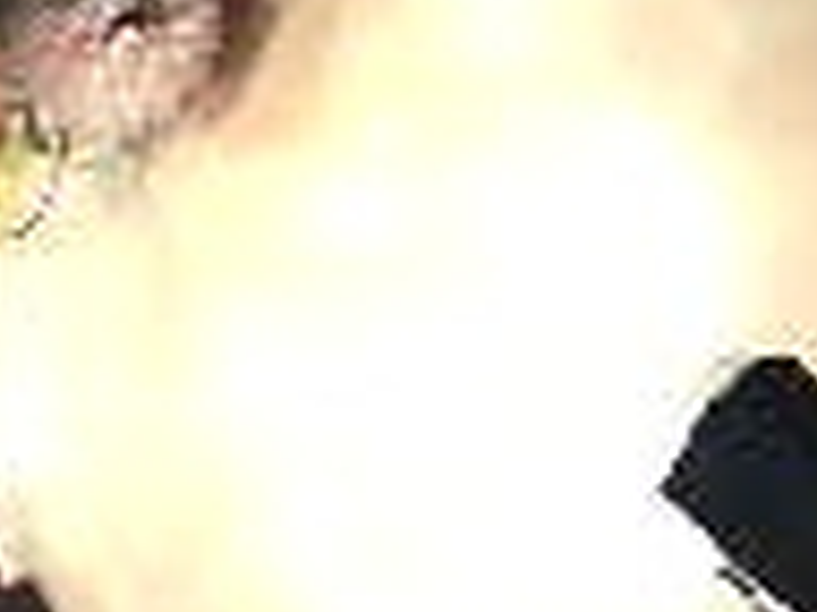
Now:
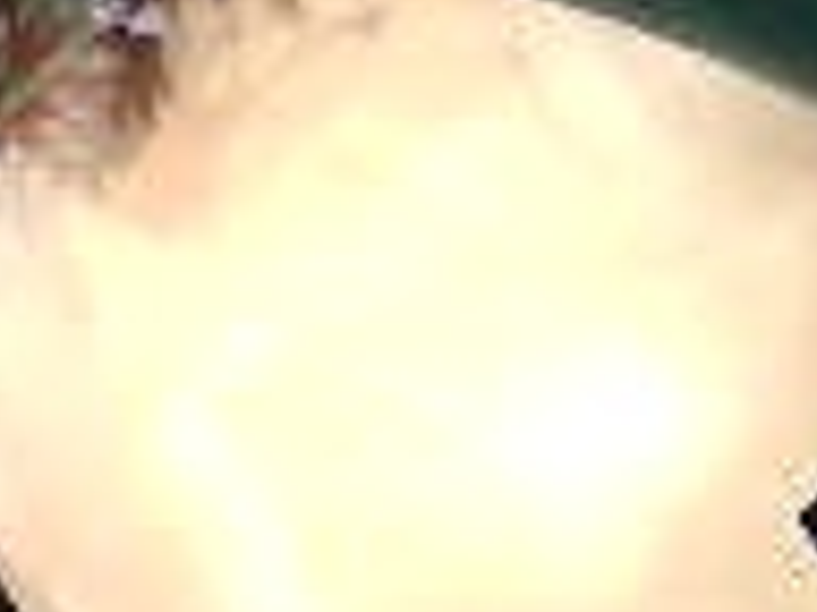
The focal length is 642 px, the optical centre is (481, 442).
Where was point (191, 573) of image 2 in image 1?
[224, 531]
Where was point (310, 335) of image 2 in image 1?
[321, 280]
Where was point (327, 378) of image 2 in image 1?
[332, 311]
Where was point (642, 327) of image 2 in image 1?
[524, 217]
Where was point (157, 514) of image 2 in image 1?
[201, 477]
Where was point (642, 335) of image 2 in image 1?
[525, 224]
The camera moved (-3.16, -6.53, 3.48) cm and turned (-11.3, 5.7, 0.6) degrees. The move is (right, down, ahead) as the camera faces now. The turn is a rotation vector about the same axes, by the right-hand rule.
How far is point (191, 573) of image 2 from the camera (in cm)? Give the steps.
In image 1: (224, 531)
Lens distortion: too large to triangulate
Estimated depth ≈ 24.0 cm
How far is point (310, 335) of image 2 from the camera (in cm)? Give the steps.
In image 1: (321, 280)
Lens distortion: small
Corrected for the turn = (321, 280) rotated by (11.3, -5.7, -0.6) degrees = (233, 131)
Parallax in y = 131 − 335 = -204 px
Pixels from centre = 131 − 442 = -311 px
Depth = (focal length × move down − pixels from centre × move ahead) / parallax = (642 × (-6.53) − (-311) × 3.48) / (-204) = (-4192.26 − (-1082.28)) / (-204) = -3109.98 / (-204) = 15.2 cm
